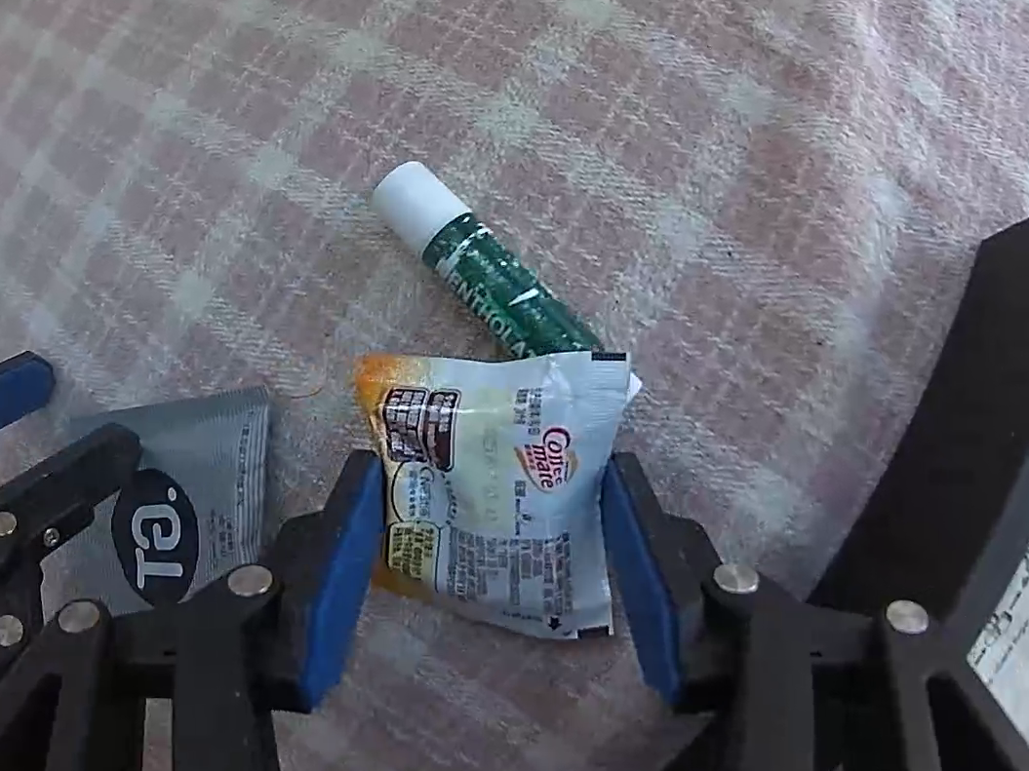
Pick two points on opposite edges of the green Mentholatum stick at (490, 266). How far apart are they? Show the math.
Real size ≈ 1.4 cm
Edge pixels: (459, 298), (508, 249)
Size in the image = sqrt((508 - 459)^2 + (298 - 249)^2) = 69 px
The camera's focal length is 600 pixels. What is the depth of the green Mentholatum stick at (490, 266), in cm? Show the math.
Depth = focal length * real size / size in the image = 600 * 1.4 / 69 = 12.2 cm
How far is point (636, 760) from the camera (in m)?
0.11
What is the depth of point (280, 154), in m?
0.15
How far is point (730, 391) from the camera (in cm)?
12.4
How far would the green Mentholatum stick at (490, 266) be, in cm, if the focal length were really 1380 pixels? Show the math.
Depth = focal length * real size / size in the image = 1380 * 1.4 / 69 = 28.0 cm
